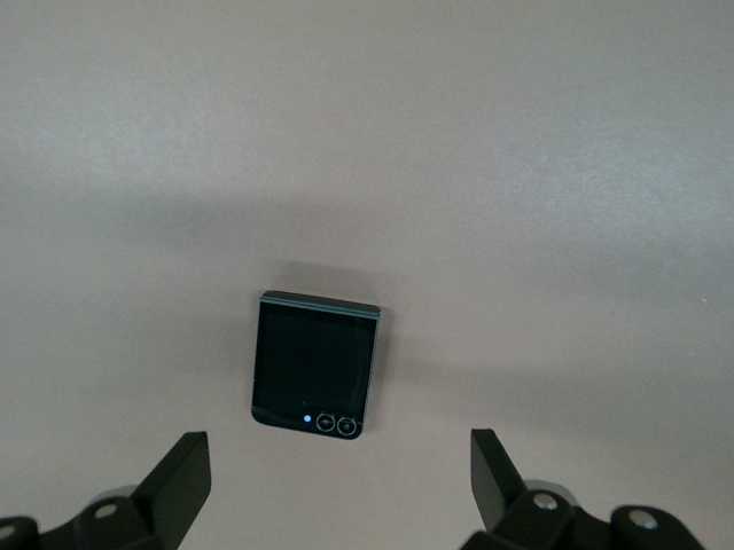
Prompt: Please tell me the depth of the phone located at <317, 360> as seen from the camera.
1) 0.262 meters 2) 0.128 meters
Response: 1) 0.262 meters

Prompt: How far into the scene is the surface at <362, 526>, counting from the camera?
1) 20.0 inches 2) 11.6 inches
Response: 2) 11.6 inches

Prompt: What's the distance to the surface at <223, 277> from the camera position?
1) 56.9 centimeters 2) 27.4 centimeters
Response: 2) 27.4 centimeters

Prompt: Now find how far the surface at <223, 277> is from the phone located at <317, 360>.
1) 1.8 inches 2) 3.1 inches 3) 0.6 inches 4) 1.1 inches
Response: 2) 3.1 inches

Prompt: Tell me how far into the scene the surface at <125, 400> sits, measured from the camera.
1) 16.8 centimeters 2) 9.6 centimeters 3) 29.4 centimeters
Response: 3) 29.4 centimeters

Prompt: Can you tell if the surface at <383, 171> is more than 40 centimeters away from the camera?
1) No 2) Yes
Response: 1) No

